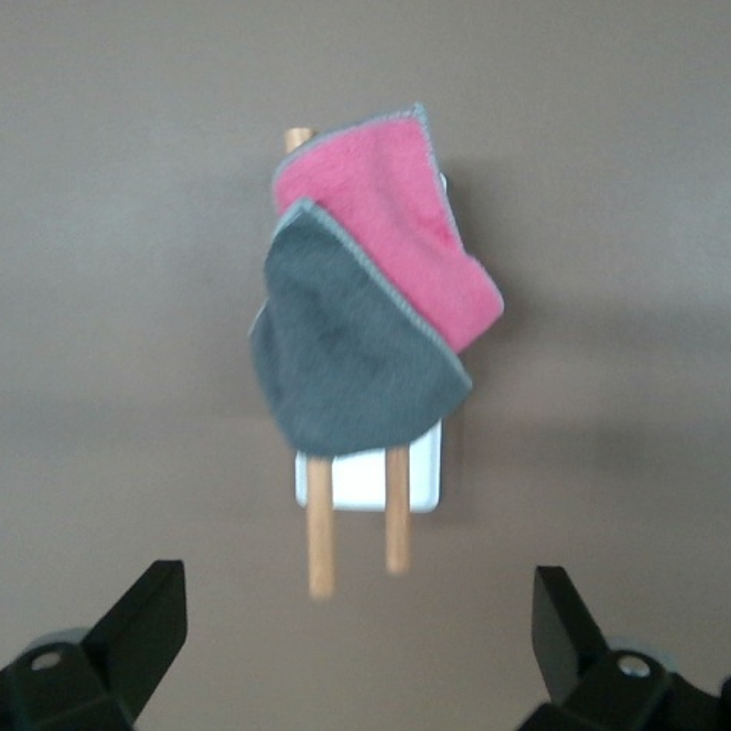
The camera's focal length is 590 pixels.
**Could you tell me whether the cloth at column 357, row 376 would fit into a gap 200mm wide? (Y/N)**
Y

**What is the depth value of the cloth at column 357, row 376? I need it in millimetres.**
It's 295mm away.

